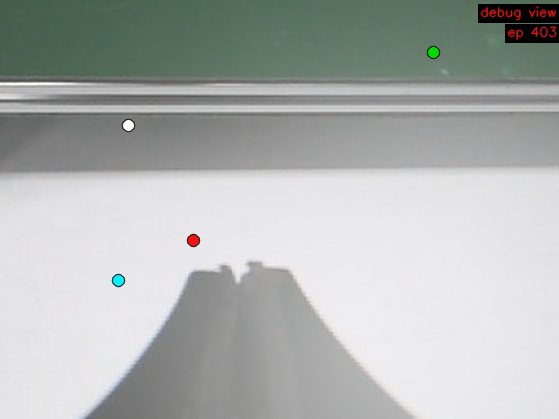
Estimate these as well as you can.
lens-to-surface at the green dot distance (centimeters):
31.5
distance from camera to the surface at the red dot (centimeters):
34.1
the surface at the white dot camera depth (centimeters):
36.0
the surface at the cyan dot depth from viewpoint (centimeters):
32.7
